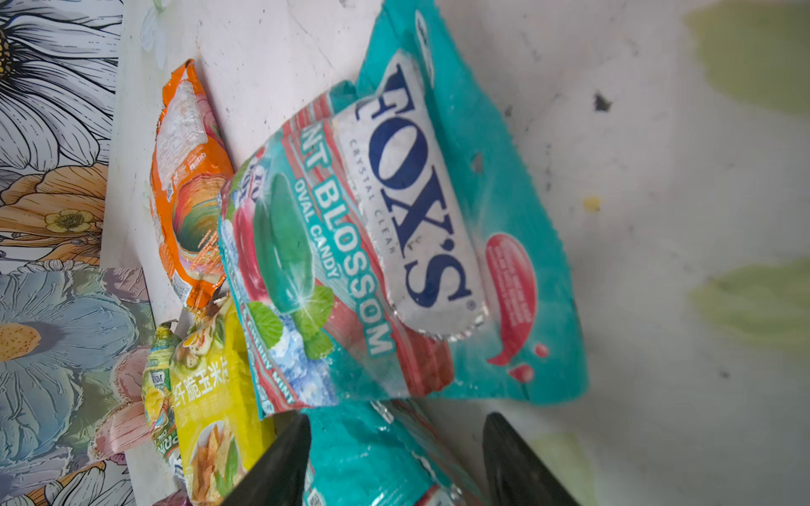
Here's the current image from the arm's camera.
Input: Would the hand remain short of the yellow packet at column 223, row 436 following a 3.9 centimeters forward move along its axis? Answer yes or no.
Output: yes
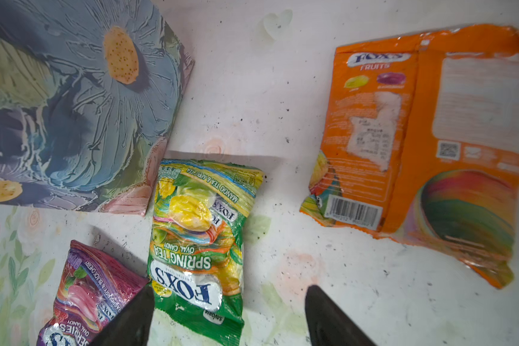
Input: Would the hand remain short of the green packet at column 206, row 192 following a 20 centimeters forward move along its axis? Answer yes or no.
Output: no
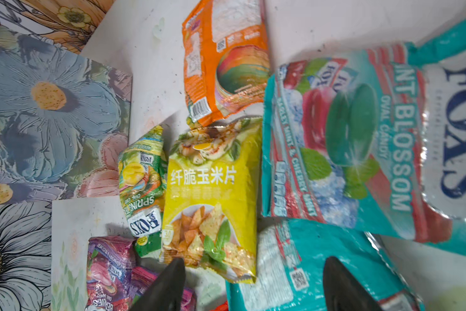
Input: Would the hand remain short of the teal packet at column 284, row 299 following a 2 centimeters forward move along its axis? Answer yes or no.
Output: yes
